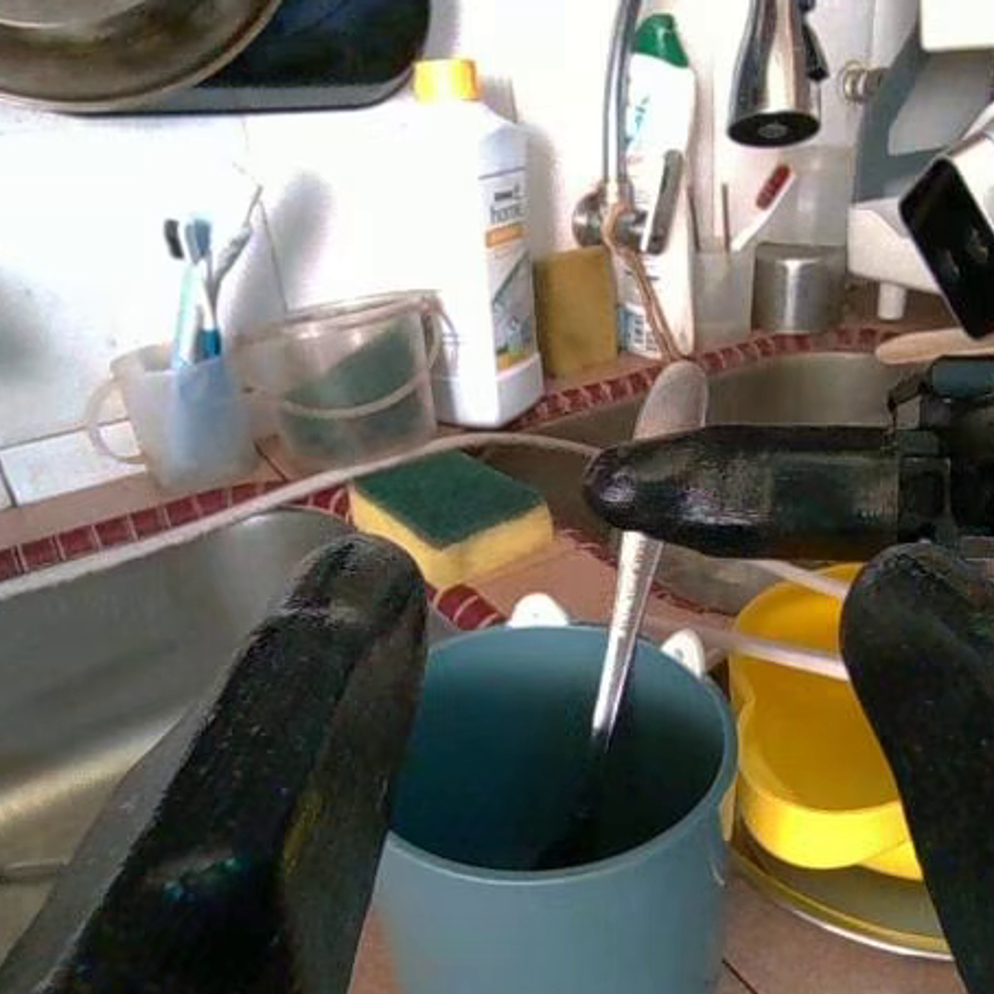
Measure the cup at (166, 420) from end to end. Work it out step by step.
Physical size ≈ 9.3 cm
Endpoints: (149, 346), (183, 489)
Apparent size = sqrt((183 - 149)^2 + (489 - 346)^2) = 147 px
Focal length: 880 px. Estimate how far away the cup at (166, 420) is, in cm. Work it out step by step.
Distance = focal length * physical size / apparent size = 880 * 9.3 / 147 = 55.7 cm
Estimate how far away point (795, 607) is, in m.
0.288
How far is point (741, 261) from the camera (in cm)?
73.2
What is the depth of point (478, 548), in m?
0.430
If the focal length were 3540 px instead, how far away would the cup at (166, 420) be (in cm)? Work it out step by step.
Distance = focal length * physical size / apparent size = 3540 * 9.3 / 147 = 224.0 cm
